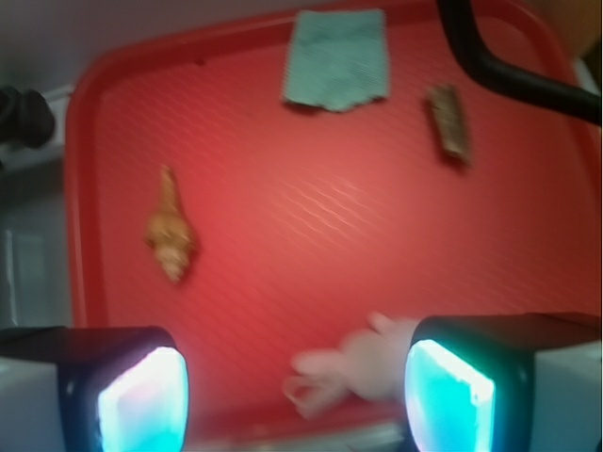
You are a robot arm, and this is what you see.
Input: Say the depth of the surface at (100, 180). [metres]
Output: It's about 0.246 metres away.
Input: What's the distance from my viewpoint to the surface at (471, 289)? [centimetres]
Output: Looks like 21.3 centimetres.
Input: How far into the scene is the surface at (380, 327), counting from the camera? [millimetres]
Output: 204 millimetres, roughly.
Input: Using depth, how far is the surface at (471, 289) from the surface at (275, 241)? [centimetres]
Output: Approximately 14.3 centimetres.
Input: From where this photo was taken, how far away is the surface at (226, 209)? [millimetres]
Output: The camera is 234 millimetres from the surface at (226, 209).
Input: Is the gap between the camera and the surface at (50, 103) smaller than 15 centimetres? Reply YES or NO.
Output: NO.
